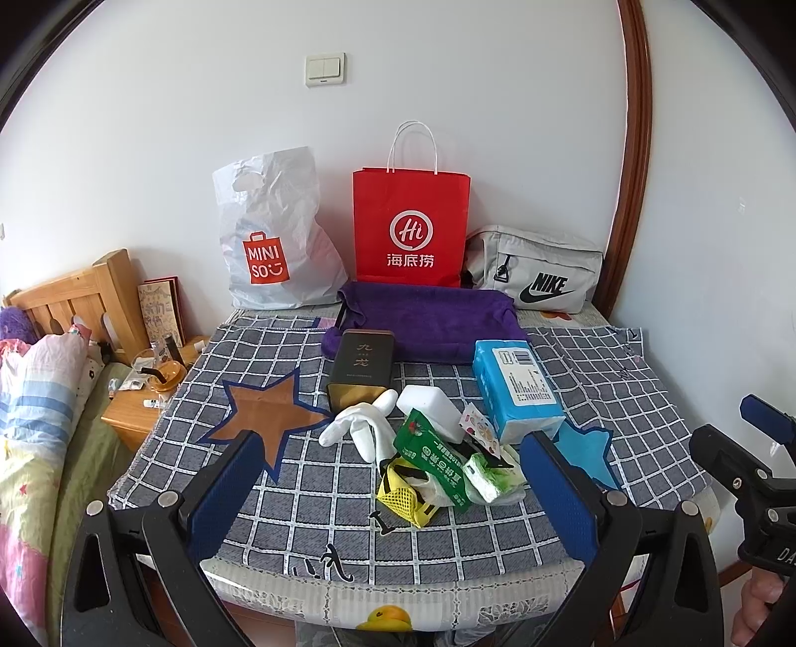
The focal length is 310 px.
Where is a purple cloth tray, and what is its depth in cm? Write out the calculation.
Location: (428, 319)
Endpoints: (336, 320), (521, 328)
Size in the image = √((521 - 336)² + (328 - 320)²) = 185 px
True size ≈ 34.4 cm
Distance = focal length · true size / size in the image = 310 · 34.4 / 185 = 57.6 cm
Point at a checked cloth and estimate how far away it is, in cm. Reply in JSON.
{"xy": [309, 488], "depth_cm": 31.0}
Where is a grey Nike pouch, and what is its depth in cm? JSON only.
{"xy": [538, 276], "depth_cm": 60.9}
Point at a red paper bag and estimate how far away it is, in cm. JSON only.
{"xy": [411, 232], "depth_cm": 57.9}
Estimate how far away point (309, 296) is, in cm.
59.1
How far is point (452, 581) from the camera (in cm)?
22.7
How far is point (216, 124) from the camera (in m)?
0.492
